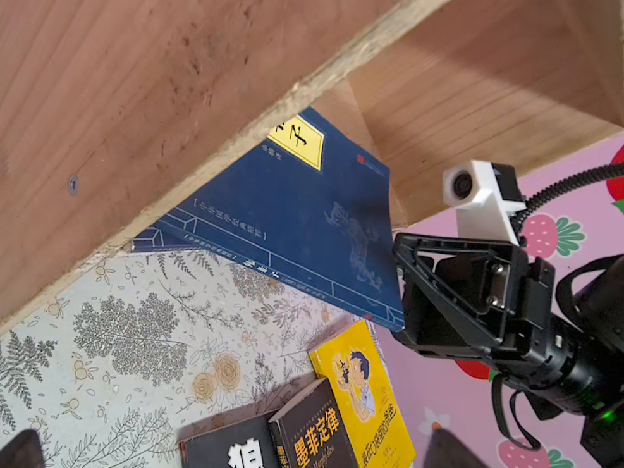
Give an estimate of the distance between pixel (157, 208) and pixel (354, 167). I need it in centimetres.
20.5
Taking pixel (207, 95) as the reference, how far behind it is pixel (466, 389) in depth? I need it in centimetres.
61.3
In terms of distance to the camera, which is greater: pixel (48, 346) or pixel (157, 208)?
pixel (48, 346)
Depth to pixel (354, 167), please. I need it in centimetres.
34.3
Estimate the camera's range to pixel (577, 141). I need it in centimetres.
41.7
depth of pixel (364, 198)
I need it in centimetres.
33.7
